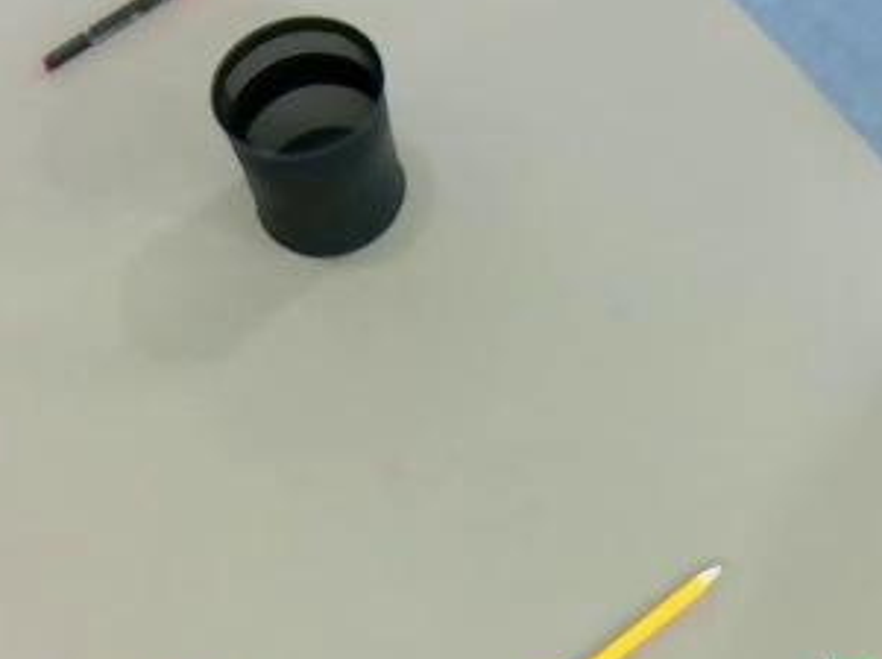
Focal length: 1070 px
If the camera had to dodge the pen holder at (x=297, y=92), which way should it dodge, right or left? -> right
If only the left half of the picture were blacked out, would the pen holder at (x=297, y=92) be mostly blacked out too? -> yes
